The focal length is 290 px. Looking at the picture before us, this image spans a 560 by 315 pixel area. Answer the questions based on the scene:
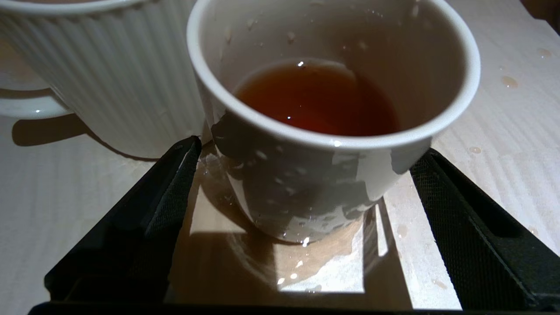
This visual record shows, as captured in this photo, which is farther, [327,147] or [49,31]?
[49,31]

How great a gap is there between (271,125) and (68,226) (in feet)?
0.51

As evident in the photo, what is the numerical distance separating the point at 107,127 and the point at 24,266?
8.1cm

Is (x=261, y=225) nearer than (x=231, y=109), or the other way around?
(x=231, y=109)

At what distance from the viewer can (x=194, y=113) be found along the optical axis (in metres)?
0.16

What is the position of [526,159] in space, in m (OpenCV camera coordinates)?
(0.170, -0.002, 0.194)

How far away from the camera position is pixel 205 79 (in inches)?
2.63

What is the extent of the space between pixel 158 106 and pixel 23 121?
0.373ft

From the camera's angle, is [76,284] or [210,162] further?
[210,162]

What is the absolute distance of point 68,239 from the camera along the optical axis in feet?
0.50

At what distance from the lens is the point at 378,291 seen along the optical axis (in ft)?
0.48

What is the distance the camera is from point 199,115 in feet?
0.53

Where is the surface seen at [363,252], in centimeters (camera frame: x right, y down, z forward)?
(4.6, 5.0, 15.6)

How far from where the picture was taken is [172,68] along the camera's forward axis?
0.13 m

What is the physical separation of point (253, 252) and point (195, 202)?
45mm

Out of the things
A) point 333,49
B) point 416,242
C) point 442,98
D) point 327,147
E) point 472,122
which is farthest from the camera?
point 472,122

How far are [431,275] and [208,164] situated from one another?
141mm

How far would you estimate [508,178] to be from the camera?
185 mm

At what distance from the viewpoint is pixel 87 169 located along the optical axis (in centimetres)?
17.4

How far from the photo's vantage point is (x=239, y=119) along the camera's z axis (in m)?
0.06

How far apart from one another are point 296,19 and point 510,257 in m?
0.10

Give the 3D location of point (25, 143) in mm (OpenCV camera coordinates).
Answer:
(-162, -11, 179)

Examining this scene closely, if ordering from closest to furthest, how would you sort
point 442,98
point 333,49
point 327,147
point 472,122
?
point 327,147, point 442,98, point 333,49, point 472,122
